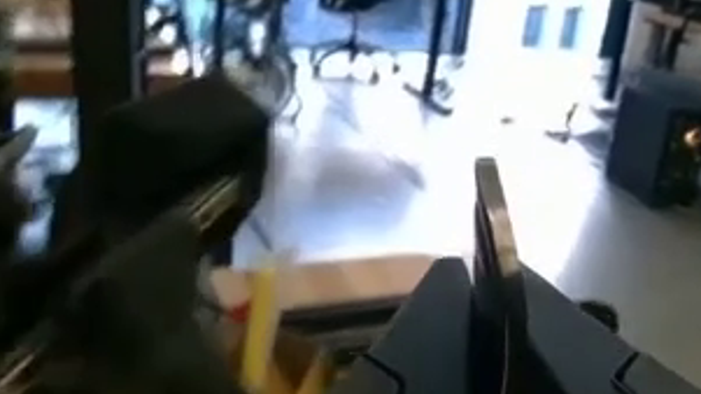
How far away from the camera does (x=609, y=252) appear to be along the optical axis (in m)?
2.88

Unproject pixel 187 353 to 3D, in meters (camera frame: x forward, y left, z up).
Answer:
(0.178, 0.037, -0.035)

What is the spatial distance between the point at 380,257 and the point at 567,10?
4.61 m

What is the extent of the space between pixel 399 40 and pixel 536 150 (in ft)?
4.01

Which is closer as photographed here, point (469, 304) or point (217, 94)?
point (469, 304)

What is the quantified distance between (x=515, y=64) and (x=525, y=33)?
212mm

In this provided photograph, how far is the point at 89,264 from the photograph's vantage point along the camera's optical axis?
188 millimetres

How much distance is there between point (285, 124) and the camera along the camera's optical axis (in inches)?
155.12

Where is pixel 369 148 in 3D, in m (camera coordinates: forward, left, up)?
(3.738, -0.099, 0.243)

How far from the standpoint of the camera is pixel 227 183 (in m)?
0.22

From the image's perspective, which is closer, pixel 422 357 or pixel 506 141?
pixel 422 357

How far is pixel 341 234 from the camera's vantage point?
2829 millimetres

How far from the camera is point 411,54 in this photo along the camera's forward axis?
15.518ft

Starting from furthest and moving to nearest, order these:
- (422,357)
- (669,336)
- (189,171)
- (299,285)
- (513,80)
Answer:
(513,80), (669,336), (299,285), (189,171), (422,357)

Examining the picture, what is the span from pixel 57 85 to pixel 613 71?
160.91 inches

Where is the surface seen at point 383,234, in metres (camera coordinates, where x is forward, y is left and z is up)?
(2.861, -0.128, -0.137)

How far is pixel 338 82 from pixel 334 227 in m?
2.08

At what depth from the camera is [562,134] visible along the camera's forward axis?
13.528 feet

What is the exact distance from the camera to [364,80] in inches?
191.57

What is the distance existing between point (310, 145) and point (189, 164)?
3.47m

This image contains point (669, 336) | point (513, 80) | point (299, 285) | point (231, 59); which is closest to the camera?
point (299, 285)

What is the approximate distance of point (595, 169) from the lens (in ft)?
12.36

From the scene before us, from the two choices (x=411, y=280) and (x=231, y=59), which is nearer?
(x=411, y=280)
